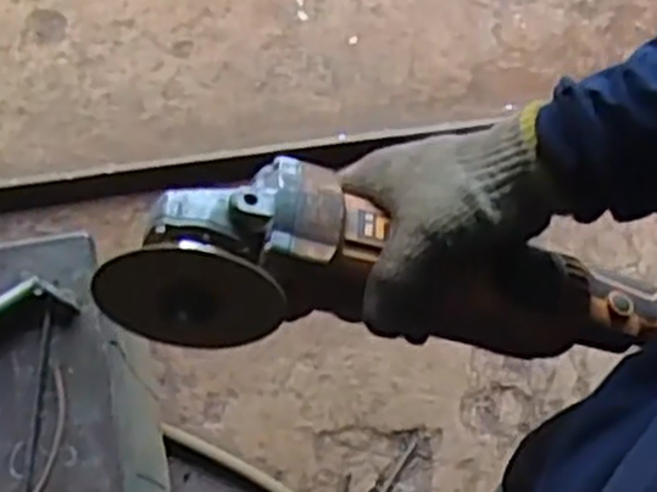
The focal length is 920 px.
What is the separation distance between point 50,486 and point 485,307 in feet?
1.291

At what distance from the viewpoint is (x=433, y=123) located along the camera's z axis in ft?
4.470

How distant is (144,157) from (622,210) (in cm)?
101.2

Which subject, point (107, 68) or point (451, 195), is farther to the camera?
point (107, 68)

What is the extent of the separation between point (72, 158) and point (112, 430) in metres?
0.736

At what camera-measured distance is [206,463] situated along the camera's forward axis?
1218 millimetres

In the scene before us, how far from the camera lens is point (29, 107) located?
1.407 m

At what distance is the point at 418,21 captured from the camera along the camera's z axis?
1501 millimetres

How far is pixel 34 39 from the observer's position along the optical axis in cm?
146.2

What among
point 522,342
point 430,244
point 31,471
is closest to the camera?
point 430,244

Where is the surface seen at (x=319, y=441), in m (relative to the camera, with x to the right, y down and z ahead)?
(-0.012, 0.265, 1.247)

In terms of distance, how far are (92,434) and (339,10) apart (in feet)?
3.137

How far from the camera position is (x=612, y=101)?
431 mm

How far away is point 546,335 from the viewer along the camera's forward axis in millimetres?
508

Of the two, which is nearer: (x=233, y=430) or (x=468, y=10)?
(x=233, y=430)

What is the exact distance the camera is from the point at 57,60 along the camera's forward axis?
144.0 centimetres

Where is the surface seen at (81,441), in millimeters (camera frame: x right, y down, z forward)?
(-192, 152, 715)

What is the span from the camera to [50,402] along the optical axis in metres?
0.724

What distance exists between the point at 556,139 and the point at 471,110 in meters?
0.981

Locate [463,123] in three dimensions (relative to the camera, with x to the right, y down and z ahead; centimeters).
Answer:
(20.1, -18.2, 137.2)

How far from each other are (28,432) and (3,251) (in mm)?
147

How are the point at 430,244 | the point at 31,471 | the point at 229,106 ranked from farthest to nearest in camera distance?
the point at 229,106, the point at 31,471, the point at 430,244

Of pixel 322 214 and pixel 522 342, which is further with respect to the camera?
pixel 522 342
